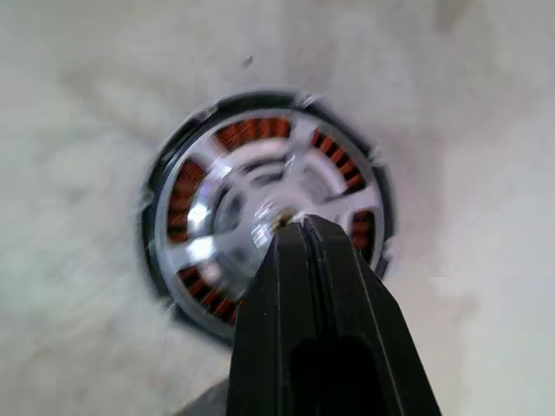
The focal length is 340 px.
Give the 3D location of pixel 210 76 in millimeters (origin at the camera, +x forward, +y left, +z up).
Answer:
(137, 25, 52)

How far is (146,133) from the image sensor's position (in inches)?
5.21

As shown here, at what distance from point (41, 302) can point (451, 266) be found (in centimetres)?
17.6

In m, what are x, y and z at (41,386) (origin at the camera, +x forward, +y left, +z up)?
(0.128, 0.087, -0.067)

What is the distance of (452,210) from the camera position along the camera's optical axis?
0.163m

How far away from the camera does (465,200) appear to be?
0.166 meters

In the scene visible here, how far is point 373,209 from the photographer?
125mm

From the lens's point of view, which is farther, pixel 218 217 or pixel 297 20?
pixel 297 20

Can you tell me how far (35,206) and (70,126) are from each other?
0.032 meters

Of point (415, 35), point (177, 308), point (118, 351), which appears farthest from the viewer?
point (415, 35)

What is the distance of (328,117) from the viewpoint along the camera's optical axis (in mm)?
129

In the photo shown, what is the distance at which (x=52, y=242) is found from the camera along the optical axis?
0.126 meters

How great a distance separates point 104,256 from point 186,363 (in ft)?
0.180

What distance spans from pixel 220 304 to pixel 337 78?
10.4cm

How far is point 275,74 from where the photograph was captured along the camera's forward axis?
143mm

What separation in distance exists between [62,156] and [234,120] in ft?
0.216

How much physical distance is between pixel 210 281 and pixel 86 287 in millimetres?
52

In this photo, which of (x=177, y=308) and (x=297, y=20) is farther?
(x=297, y=20)

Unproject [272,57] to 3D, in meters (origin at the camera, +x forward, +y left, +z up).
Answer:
(0.142, 0.000, 0.062)

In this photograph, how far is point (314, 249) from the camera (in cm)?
7.6

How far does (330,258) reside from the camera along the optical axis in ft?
0.229

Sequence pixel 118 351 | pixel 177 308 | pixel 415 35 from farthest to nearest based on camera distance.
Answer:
pixel 415 35, pixel 118 351, pixel 177 308
